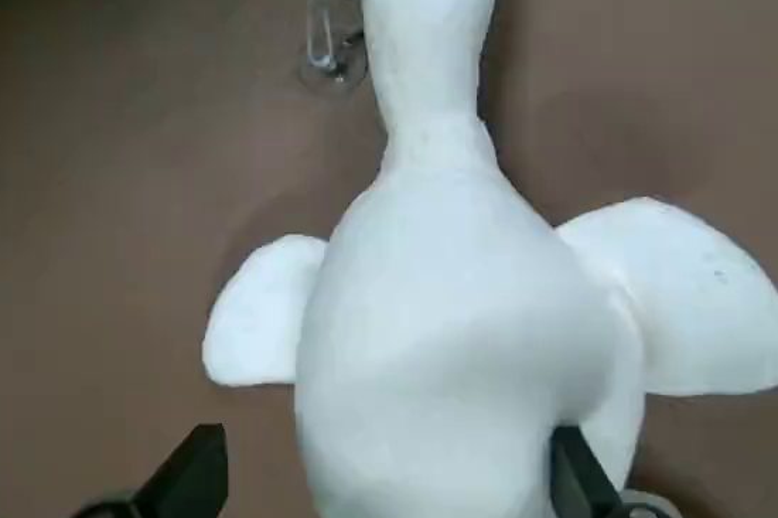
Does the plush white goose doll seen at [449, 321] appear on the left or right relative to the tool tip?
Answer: The lateral correction needed for the plush white goose doll seen at [449, 321] is to the right.
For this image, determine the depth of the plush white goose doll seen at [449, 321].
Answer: The plush white goose doll seen at [449, 321] is at a depth of 0.137 meters.
